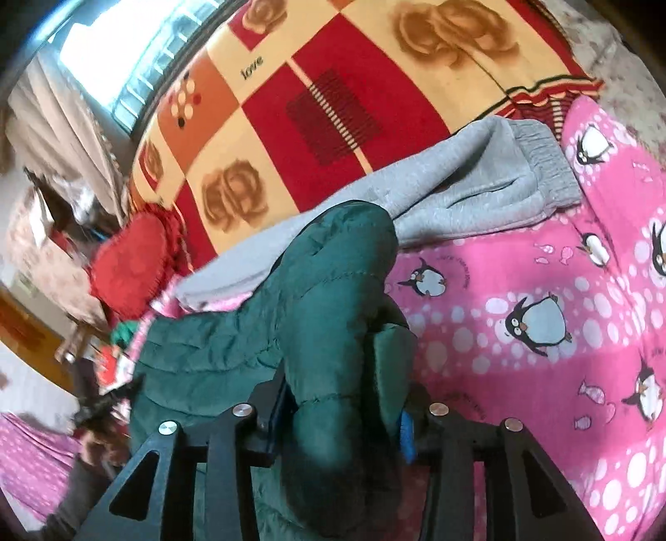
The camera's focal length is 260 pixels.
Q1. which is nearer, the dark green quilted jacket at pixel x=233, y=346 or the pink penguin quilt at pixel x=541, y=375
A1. The pink penguin quilt is closer.

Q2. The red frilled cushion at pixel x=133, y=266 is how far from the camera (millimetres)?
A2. I'd say 632 millimetres.

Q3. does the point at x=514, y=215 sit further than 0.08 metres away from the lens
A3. yes

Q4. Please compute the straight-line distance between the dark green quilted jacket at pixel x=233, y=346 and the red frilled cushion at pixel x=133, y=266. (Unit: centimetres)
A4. 69.3 centimetres or so.

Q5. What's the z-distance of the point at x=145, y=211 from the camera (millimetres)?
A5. Roughly 651 millimetres from the viewpoint.

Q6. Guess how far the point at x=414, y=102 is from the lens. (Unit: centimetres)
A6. The point at x=414, y=102 sits about 26.7 centimetres away.

